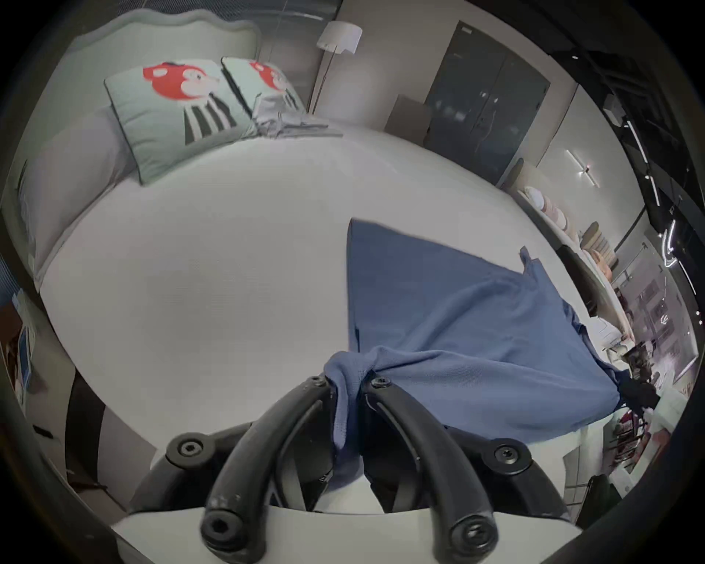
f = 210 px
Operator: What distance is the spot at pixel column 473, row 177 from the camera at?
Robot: That's 99.5 cm.
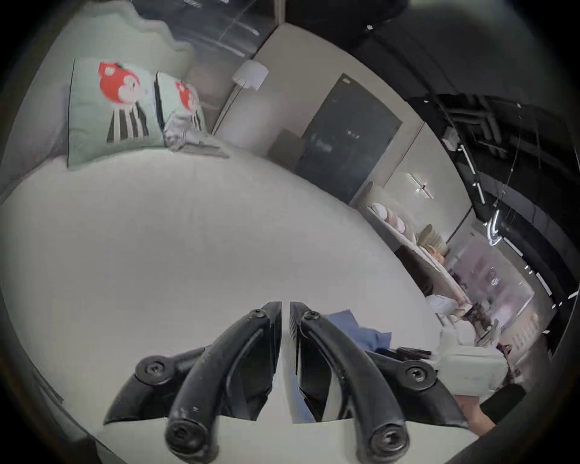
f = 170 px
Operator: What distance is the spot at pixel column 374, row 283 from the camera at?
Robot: That's 49.5 cm.
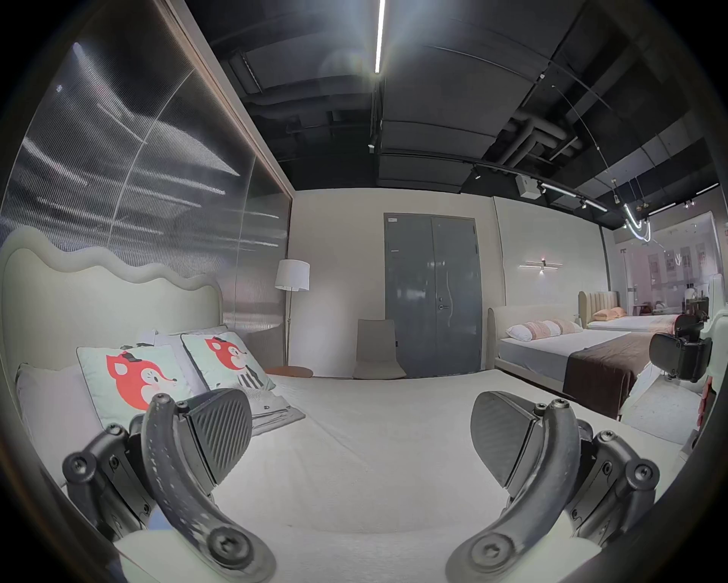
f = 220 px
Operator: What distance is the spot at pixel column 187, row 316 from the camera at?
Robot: That's 95.7 cm.
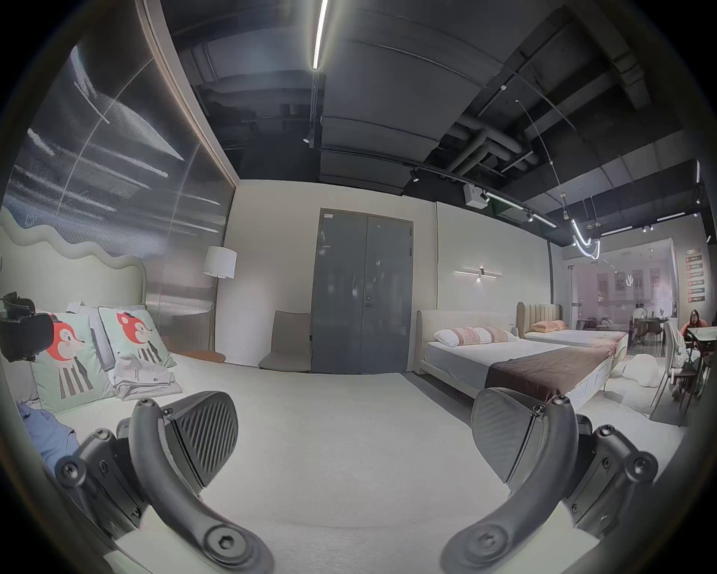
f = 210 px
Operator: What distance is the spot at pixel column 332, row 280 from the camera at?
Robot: That's 286.8 cm.
